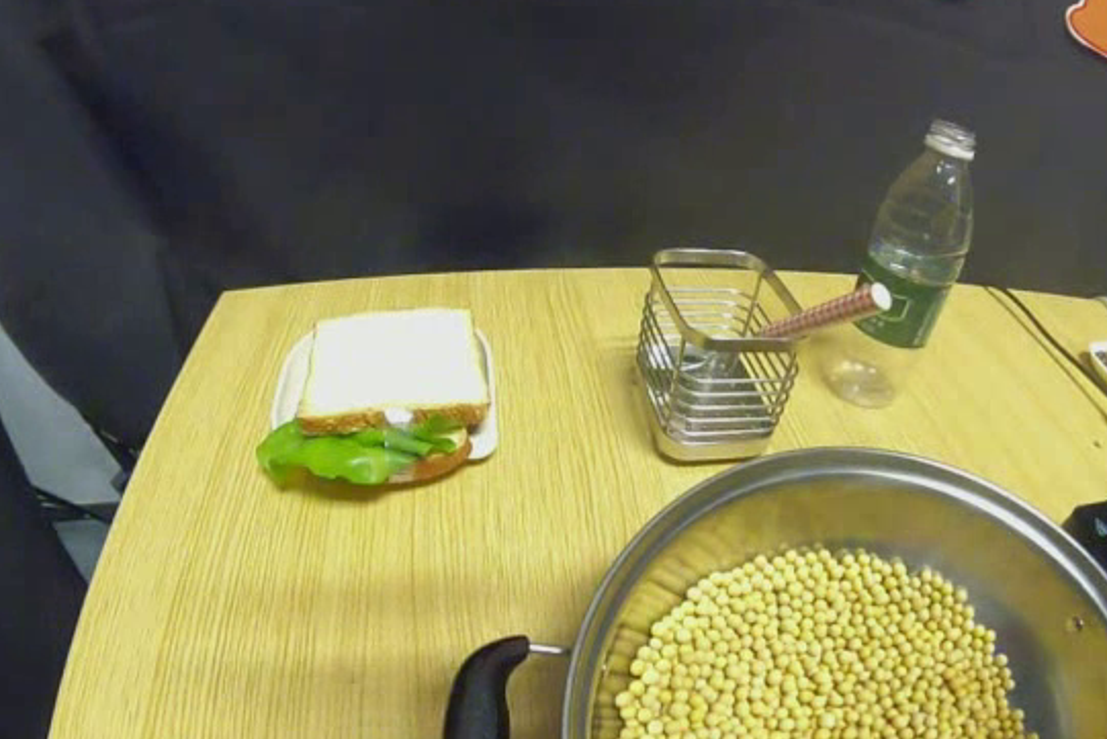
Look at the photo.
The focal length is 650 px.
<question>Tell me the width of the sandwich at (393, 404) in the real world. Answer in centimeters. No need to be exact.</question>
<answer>9 centimeters</answer>
